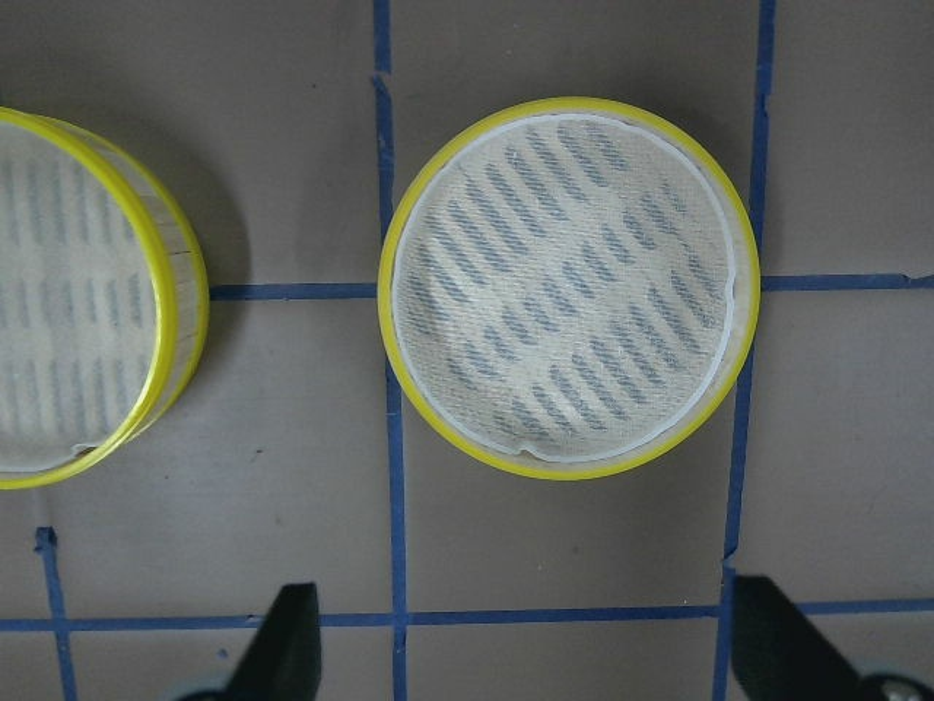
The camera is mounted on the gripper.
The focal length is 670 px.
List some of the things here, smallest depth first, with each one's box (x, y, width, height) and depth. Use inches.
round yellow-rimmed container: [0, 108, 209, 381], 16.3 in
round yellow-rimmed container: [378, 98, 382, 382], 16.9 in

